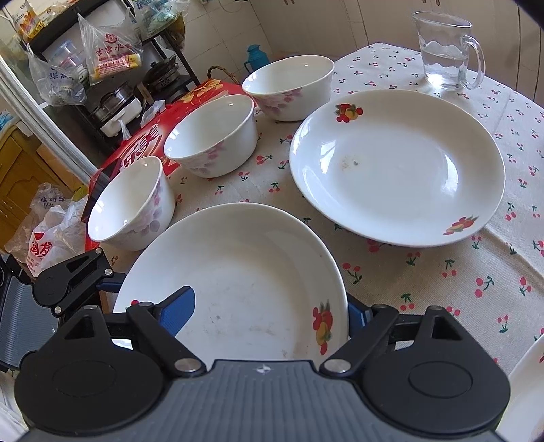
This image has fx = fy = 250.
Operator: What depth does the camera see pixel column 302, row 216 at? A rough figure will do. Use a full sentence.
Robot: In this image, the depth of pixel column 302, row 216 is roughly 21 cm.
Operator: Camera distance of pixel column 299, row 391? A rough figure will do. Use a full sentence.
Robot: Pixel column 299, row 391 has a depth from the camera of 5 cm.
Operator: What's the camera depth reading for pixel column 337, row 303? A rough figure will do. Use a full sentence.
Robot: The depth of pixel column 337, row 303 is 11 cm.
